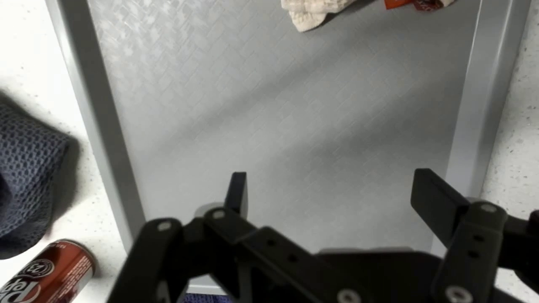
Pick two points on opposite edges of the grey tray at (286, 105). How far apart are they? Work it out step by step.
Real size ≈ 30.3 cm
Opposite edges: (86, 126), (497, 126)
Size in the image = 497 - 86 = 411 px
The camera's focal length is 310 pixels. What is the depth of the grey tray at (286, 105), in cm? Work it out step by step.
Depth = focal length * real size / size in the image = 310 * 30.3 / 411 = 22.9 cm
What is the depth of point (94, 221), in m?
0.310
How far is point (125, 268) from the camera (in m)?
0.086
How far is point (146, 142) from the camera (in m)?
0.263
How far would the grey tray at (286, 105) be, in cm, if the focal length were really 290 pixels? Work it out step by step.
Depth = focal length * real size / size in the image = 290 * 30.3 / 411 = 21.4 cm
